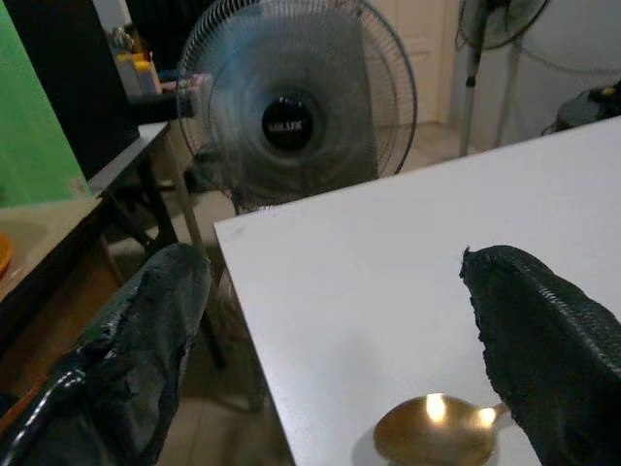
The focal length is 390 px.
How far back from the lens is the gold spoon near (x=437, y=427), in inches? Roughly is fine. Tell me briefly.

The estimated depth of the gold spoon near (x=437, y=427) from the camera is 8in.

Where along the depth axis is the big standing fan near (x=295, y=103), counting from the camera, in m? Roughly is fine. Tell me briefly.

The big standing fan near (x=295, y=103) has a depth from the camera of 0.70m.

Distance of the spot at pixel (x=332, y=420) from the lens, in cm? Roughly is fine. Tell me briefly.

The distance from the camera to the spot at pixel (x=332, y=420) is 22cm.

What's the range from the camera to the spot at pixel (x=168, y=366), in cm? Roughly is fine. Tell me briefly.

Seen from the camera, the spot at pixel (x=168, y=366) lies at a depth of 8cm.

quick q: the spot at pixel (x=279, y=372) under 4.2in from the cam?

No.

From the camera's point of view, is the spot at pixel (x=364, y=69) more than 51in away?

No.

